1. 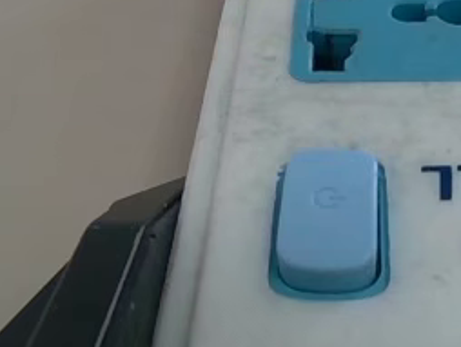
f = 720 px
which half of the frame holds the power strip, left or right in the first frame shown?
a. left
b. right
b
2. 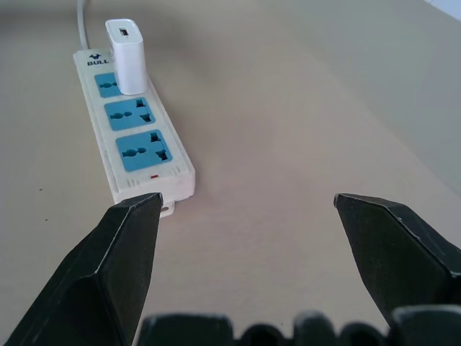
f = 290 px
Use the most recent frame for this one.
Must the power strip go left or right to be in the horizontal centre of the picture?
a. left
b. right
b
